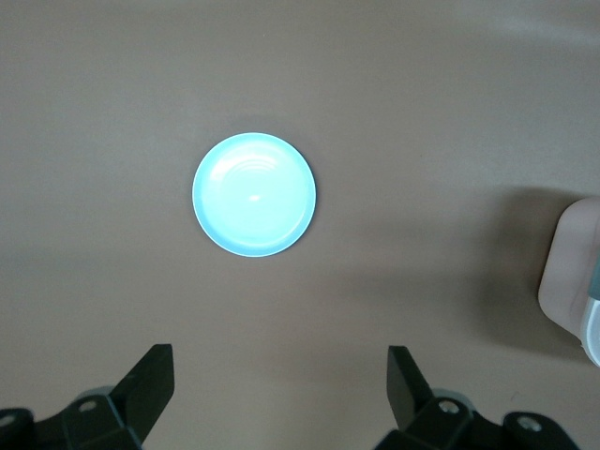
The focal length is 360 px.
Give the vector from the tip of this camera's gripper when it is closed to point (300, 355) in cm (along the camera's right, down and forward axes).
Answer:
(0.6, 14.4, 42.6)

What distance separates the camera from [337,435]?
605 mm

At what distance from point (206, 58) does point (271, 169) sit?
0.624ft

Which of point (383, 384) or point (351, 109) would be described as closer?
point (351, 109)

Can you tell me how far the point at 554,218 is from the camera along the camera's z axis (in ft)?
1.811

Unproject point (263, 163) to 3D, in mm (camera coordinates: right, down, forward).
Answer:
(-59, -98, 547)

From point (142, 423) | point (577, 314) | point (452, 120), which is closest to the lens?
point (142, 423)

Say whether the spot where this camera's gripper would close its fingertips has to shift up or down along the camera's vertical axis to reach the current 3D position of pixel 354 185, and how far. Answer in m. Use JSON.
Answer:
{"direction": "up", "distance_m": 0.129}

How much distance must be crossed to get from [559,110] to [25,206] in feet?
2.736

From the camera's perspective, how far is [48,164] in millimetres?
565

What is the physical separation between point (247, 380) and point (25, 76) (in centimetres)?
58.6

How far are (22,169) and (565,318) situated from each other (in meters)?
0.832

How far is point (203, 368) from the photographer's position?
598 millimetres

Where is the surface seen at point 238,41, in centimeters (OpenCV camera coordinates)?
(-9.5, -27.7, 53.4)

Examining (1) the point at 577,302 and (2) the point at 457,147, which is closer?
(1) the point at 577,302

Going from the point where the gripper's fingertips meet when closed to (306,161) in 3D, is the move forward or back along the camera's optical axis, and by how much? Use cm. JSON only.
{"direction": "forward", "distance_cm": 38.8}

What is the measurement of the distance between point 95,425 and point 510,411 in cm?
68.0

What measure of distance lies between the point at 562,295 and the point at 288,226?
0.397m

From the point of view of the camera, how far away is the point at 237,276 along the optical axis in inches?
22.73

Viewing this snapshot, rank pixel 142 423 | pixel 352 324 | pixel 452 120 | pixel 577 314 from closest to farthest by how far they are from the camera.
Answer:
pixel 142 423, pixel 577 314, pixel 452 120, pixel 352 324

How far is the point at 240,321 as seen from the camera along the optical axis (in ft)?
1.923

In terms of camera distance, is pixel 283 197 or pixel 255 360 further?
pixel 255 360

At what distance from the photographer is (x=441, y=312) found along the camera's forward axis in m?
0.575

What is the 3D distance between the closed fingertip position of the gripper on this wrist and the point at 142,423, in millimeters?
61

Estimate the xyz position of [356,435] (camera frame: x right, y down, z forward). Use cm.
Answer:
(9.0, 34.6, 60.4)

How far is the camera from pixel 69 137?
0.559 meters

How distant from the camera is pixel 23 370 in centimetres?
60.8
